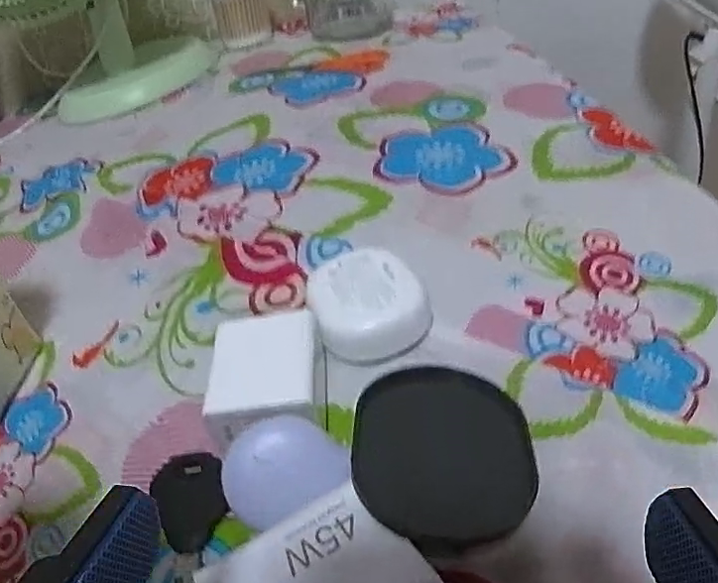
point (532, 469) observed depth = 168 millimetres
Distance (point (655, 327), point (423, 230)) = 120 millimetres
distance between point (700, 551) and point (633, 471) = 102 millimetres
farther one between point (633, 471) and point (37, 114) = point (37, 114)
